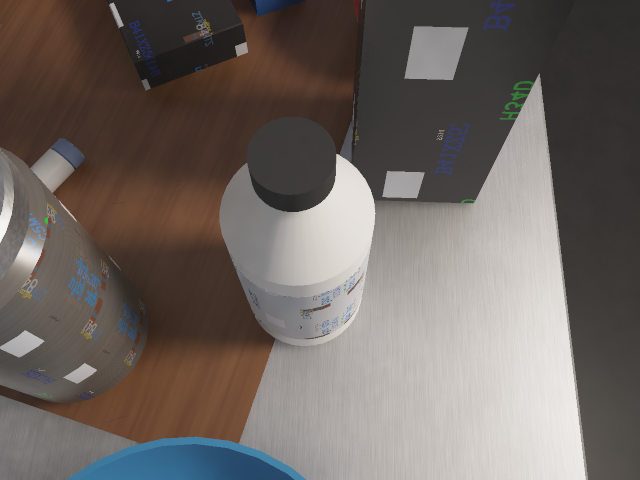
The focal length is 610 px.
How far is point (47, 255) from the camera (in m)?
0.21
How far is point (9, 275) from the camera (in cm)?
19.6
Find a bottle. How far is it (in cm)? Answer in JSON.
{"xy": [299, 232], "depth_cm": 21.8}
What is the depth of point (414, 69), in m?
0.25
